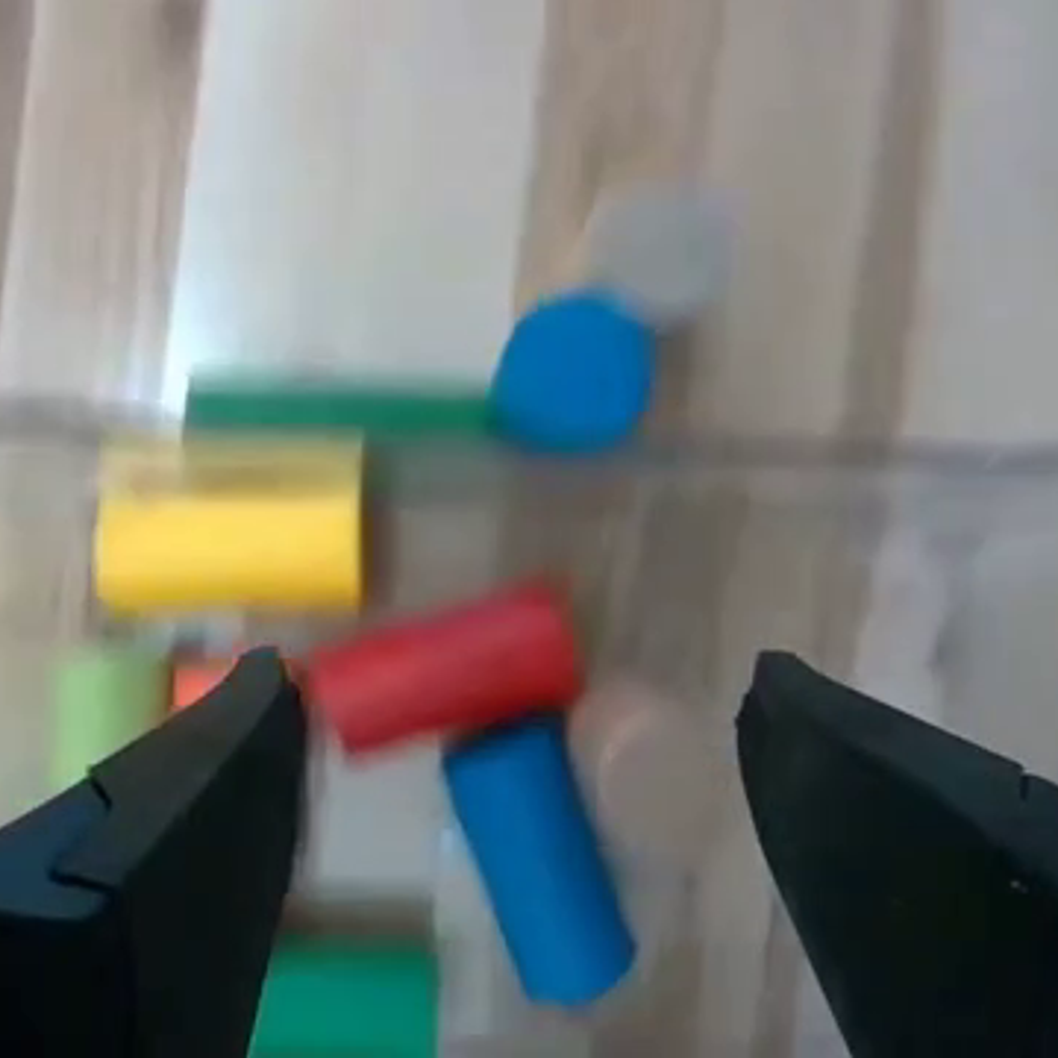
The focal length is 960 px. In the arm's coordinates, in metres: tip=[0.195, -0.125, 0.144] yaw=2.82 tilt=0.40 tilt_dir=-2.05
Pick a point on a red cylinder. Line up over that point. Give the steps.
Red cylinder: at (442, 668)
Spot straight below the gripper: (443, 644)
Gap right in the picture ~ 0.000 m
Gap up in the picture ~ -0.005 m
Picture right, in the arm's axes = (cos(yaw), sin(yaw)) = (cos(2.82), sin(2.82)) = (-0.949, 0.316)
Picture up, in the arm's axes = (-sin(yaw), cos(yaw)) = (-0.316, -0.949)
Move = gap right * picture right + gap up * picture up = 0.000 * (-0.949, 0.316) + (-0.005) * (-0.316, -0.949) = (0.002, 0.005) m
Target = tip + move = (0.195, -0.125) + (0.002, 0.005) = (0.197, -0.120) m
Distance to move = sqrt(0.002**2 + 0.005**2) = 0.005 m
Lined up before moving (within 0.02 m)? 0.005 < 0.02, so yes
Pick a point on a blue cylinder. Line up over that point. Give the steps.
Blue cylinder: at (536, 862)
Spot straight below the gripper: (443, 644)
Gap right in the picture ~ 0.021 m
Gap up in the picture ~ -0.050 m
Picture right, in the arm's axes = (cos(yaw), sin(yaw)) = (cos(2.82), sin(2.82)) = (-0.949, 0.316)
Picture up, in the arm's axes = (-sin(yaw), cos(yaw)) = (-0.316, -0.949)
Move = gap right * picture right + gap up * picture up = 0.021 * (-0.949, 0.316) + (-0.050) * (-0.316, -0.949) = (-0.004, 0.054) m
Target = tip + move = (0.195, -0.125) + (-0.004, 0.054) = (0.191, -0.071) m
Distance to move = sqrt((-0.004)**2 + 0.054**2) = 0.054 m
Lined up before moving (within 0.02 m)? 0.054 >= 0.02, so no
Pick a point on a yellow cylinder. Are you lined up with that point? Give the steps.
Yellow cylinder: at (227, 545)
Spot straight below the gripper: (443, 644)
Gap right in the picture ~ -0.049 m
Gap up in the picture ~ 0.023 m
Picture right, in the arm's axes = (cos(yaw), sin(yaw)) = (cos(2.82), sin(2.82)) = (-0.949, 0.316)
Picture up, in the arm's axes = (-sin(yaw), cos(yaw)) = (-0.316, -0.949)
Move = gap right * picture right + gap up * picture up = -0.049 * (-0.949, 0.316) + 0.023 * (-0.316, -0.949) = (0.039, -0.037) m
Target = tip + move = (0.195, -0.125) + (0.039, -0.037) = (0.234, -0.162) m
Distance to move = sqrt(0.039**2 + (-0.037)**2) = 0.054 m
Lined up (within 0.02 m)? 0.054 >= 0.02, so no
